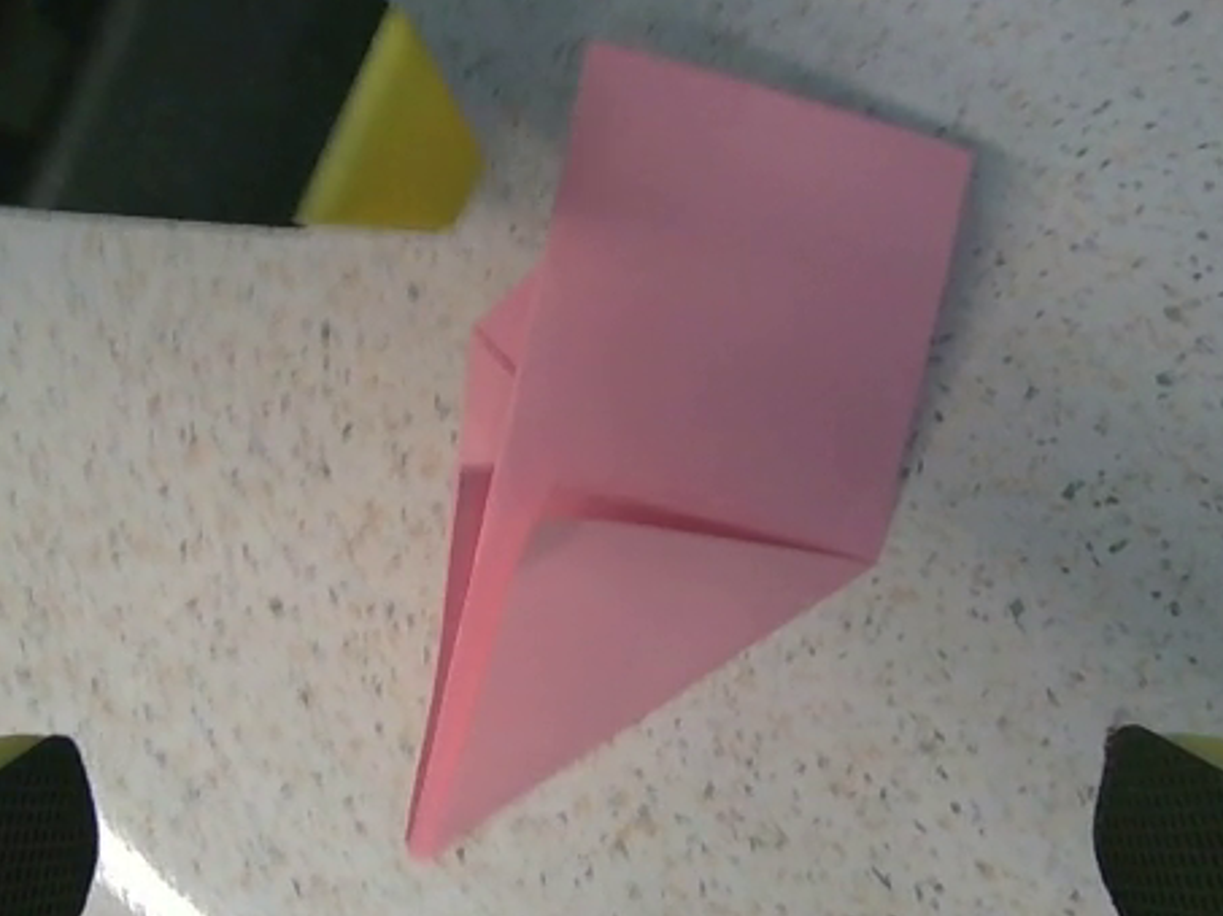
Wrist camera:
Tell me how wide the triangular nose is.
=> roughly 109 millimetres
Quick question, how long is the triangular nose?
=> About 155 millimetres.
